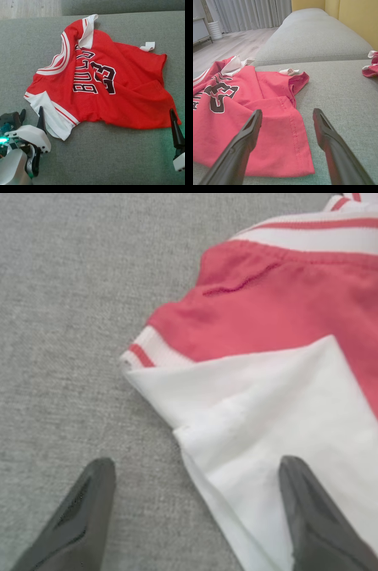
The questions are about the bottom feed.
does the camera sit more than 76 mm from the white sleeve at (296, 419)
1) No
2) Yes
2
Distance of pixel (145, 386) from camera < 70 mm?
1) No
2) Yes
1
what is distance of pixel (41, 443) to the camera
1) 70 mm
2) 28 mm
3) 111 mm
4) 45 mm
3
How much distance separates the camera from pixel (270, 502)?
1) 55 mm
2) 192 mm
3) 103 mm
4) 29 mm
3
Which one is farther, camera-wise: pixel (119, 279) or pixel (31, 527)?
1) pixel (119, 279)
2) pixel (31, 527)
1
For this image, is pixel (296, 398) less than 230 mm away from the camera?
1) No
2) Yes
2
